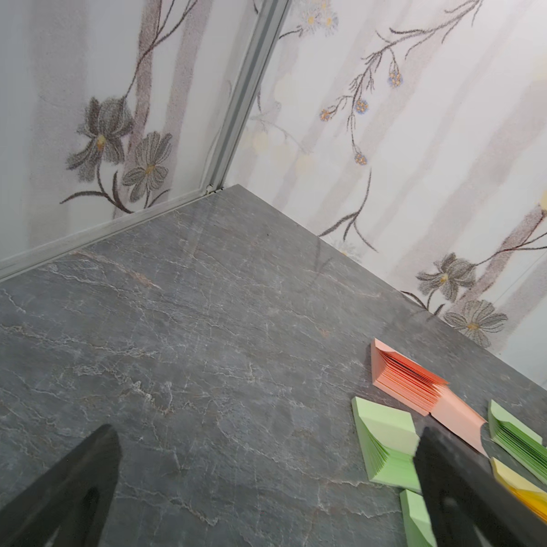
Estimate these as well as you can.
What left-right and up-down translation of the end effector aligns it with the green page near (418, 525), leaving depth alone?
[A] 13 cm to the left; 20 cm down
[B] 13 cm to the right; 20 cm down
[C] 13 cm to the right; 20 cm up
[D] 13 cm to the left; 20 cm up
B
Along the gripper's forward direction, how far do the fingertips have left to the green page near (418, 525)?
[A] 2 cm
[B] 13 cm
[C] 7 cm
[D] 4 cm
C
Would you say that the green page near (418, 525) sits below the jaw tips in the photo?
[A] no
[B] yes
B
